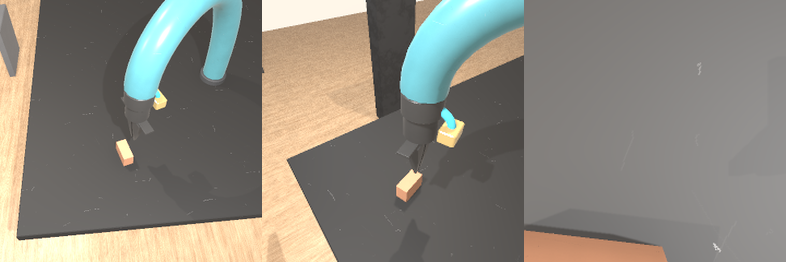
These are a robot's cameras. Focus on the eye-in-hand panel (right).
In this picture, how far from the camera is the point at 627,201?
Answer: From the lens, the point at 627,201 is about 206 millimetres away.
Let me know the depth of the point at 636,58.
Answer: The camera sees the point at 636,58 at a depth of 202 millimetres.
Estimate the camera's range to the point at 527,20.
Answer: The point at 527,20 is at a depth of 196 millimetres.
Where along the depth axis is the point at 647,240, counting from the camera?
Answer: Seen from the camera, the point at 647,240 lies at a depth of 209 millimetres.
How far away from the viewer does the point at 758,64 sit?
Answer: The picture puts the point at 758,64 at a depth of 207 millimetres.
Is the point at 628,229 less than 330 millimetres out from the lens? Write 1 for yes and 0 for no.
Answer: 1
I need to know: is the point at 738,209 over 100 millimetres from the camera? Write 1 for yes and 0 for no.
Answer: 1
